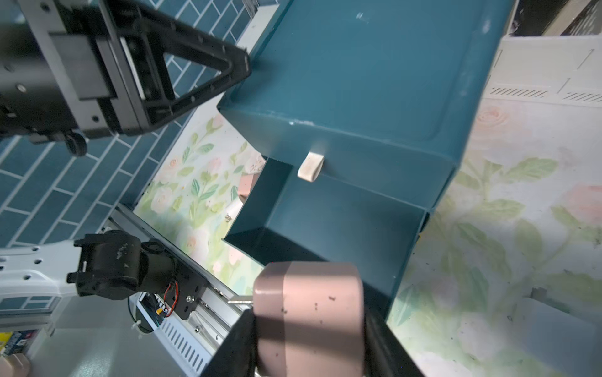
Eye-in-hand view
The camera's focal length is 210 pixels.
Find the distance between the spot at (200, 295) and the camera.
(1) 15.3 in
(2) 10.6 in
(1)
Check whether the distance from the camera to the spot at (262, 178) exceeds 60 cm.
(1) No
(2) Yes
(1)
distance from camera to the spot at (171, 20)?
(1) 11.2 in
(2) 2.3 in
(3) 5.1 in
(3)
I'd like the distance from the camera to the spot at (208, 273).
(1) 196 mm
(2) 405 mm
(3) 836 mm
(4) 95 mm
(2)
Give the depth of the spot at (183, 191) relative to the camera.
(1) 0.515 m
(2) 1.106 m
(1)
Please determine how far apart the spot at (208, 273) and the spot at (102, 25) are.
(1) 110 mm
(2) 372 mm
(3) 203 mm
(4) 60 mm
(2)
